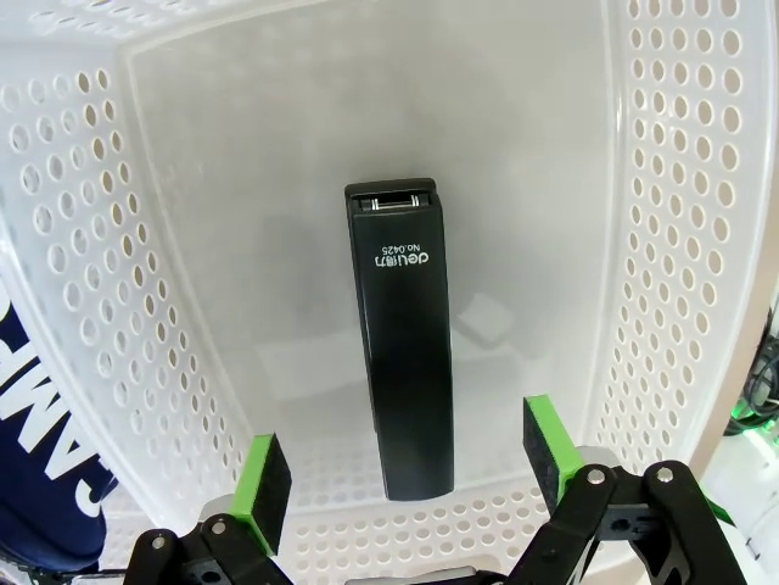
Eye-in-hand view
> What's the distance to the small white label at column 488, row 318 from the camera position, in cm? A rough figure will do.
19 cm
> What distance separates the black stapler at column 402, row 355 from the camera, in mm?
139 mm
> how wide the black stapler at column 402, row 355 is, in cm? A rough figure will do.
3 cm
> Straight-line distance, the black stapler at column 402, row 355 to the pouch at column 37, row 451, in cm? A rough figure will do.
17 cm
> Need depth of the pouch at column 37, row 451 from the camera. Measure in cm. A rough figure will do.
14 cm
